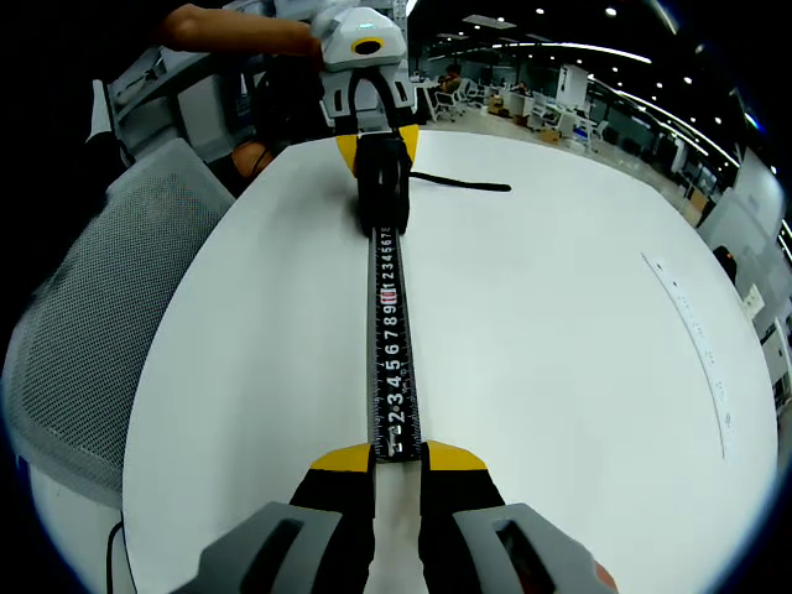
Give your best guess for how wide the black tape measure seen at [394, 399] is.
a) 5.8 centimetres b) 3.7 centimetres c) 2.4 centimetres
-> c) 2.4 centimetres
